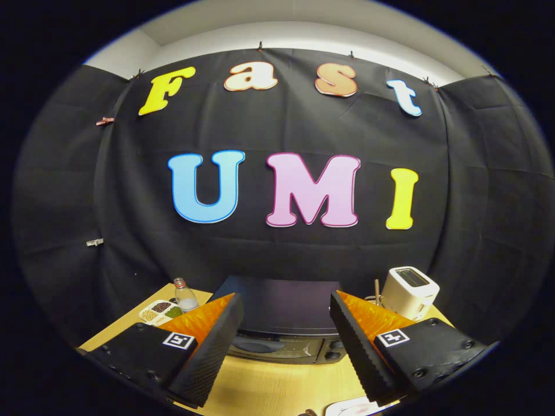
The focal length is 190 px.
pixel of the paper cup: Not in the image
can see the white pop-up toaster: Yes
farther object (the divided white tray | the point at column 158, row 185): The point at column 158, row 185
larger camera distance the point at column 313, row 234 or the point at column 291, row 340: The point at column 313, row 234
range to the toaster oven: 34 centimeters
